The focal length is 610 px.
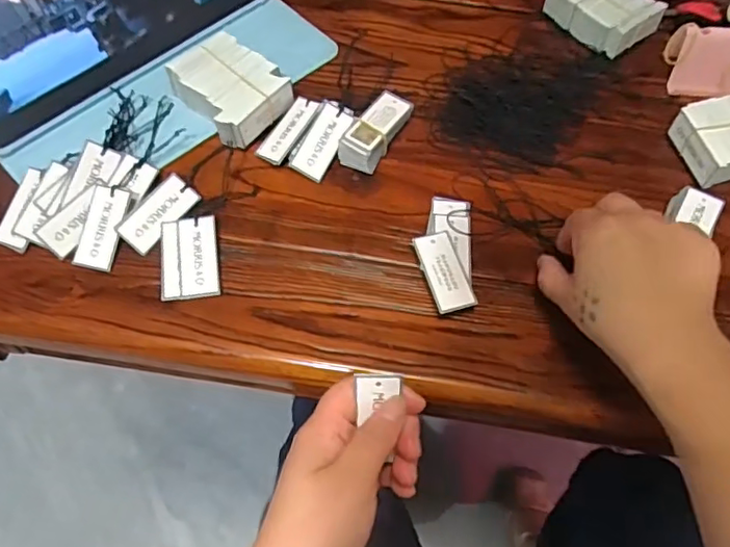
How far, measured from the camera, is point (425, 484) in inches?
41.60

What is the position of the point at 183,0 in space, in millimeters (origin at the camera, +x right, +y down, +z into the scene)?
(-151, -226, 504)

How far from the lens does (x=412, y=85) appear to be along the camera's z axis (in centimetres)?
50.0

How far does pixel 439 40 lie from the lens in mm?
533

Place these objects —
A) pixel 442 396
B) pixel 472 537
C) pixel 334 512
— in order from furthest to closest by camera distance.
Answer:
1. pixel 472 537
2. pixel 442 396
3. pixel 334 512

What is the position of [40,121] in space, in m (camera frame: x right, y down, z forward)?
(-0.250, -0.117, 0.466)

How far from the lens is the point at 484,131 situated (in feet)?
1.551

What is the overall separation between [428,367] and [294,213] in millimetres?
148

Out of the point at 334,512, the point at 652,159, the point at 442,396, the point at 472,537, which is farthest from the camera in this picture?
the point at 472,537

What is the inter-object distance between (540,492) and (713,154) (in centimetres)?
69.4

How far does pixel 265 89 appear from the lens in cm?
46.3

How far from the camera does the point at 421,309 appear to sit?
0.401m

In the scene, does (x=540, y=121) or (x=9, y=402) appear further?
(x=9, y=402)

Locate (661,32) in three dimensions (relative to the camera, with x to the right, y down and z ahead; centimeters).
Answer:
(26.1, -21.2, 53.5)

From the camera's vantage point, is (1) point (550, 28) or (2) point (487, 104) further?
(1) point (550, 28)

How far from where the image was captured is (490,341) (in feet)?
1.275

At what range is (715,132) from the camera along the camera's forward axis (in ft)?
1.460

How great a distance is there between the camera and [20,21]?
439mm

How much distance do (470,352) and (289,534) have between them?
0.161 metres

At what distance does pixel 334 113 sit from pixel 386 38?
12.0 cm

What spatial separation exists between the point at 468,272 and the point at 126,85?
11.88 inches

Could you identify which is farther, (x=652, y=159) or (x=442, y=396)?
(x=652, y=159)

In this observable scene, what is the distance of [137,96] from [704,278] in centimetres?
40.9
